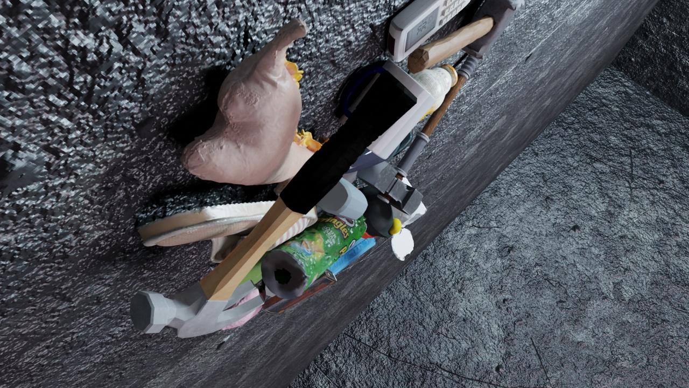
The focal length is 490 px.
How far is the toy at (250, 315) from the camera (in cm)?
83.1
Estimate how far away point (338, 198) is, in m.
0.685
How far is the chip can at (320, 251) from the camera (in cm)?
74.1
